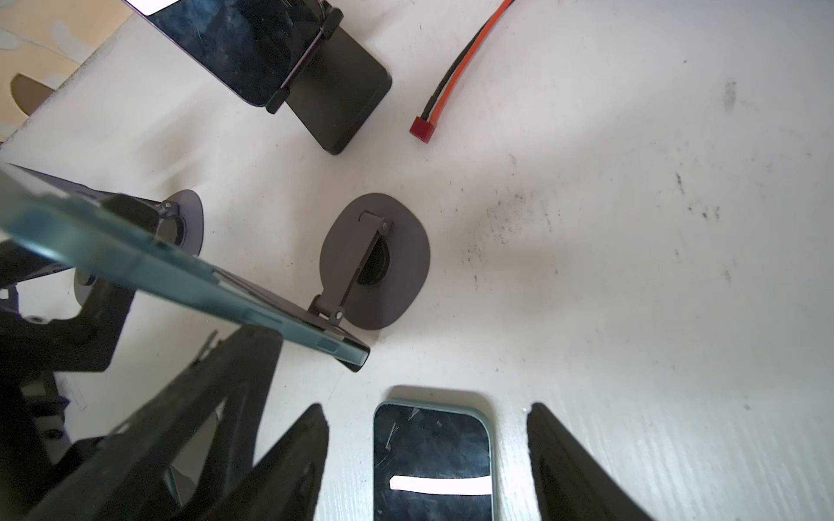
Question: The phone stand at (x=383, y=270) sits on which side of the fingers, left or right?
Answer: I'm going with left.

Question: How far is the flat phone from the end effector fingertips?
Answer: Roughly 0.084 m.

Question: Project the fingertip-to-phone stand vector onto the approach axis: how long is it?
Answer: Still 0.104 m.

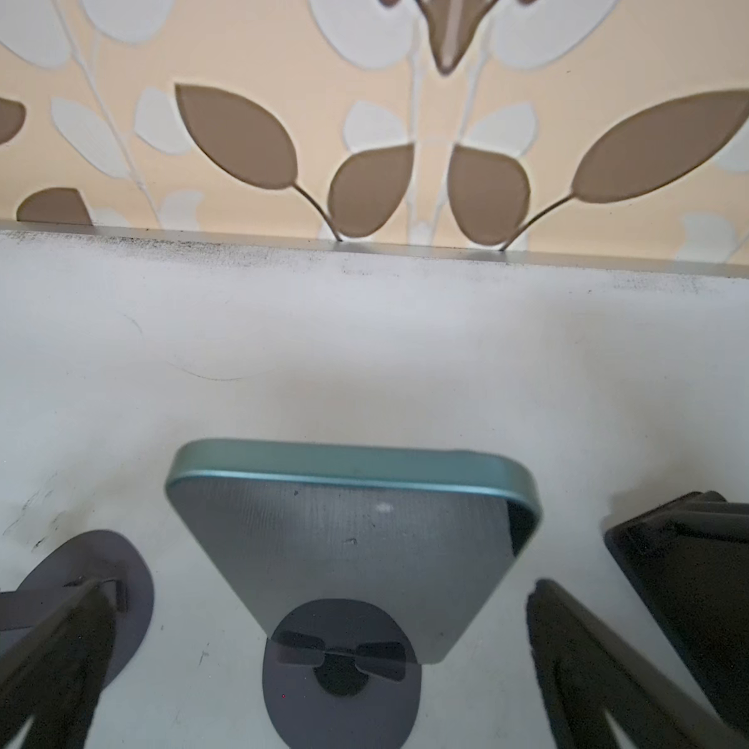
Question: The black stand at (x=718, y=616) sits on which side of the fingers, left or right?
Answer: I'm going with right.

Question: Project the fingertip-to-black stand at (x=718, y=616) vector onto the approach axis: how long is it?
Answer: Still 0.075 m.

